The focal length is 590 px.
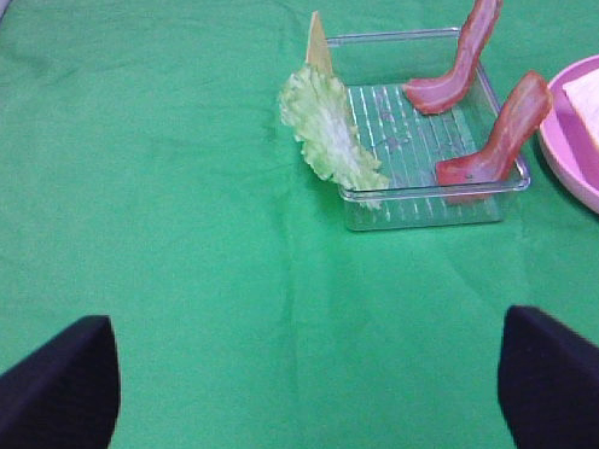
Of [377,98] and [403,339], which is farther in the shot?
[377,98]

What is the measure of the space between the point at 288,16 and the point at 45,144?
0.929ft

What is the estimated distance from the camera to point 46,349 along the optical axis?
0.102 metres

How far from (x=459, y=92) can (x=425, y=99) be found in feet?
0.100

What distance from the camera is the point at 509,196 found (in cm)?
42.8

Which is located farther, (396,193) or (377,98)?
(377,98)

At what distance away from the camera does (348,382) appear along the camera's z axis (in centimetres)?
37.7

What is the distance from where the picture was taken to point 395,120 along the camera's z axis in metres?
0.525

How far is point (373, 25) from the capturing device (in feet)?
2.026

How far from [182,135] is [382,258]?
211 millimetres

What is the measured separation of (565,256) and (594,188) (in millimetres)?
55

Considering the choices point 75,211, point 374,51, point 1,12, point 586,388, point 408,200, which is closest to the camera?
point 586,388

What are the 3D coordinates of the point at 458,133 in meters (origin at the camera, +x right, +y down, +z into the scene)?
(0.137, -0.079, 0.512)

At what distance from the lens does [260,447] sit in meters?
0.355

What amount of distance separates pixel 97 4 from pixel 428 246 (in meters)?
0.465

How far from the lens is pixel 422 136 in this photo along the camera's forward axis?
0.510 meters

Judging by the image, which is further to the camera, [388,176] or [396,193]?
[388,176]

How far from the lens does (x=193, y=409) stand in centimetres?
36.9

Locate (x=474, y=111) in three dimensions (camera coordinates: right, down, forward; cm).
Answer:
(15.2, -9.8, 51.4)

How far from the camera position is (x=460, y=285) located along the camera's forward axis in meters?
0.417

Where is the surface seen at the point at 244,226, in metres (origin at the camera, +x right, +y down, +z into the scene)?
(-0.042, 0.001, 0.455)

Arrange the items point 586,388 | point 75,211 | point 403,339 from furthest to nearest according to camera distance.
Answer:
point 75,211
point 403,339
point 586,388

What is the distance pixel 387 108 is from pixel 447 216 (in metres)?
0.139
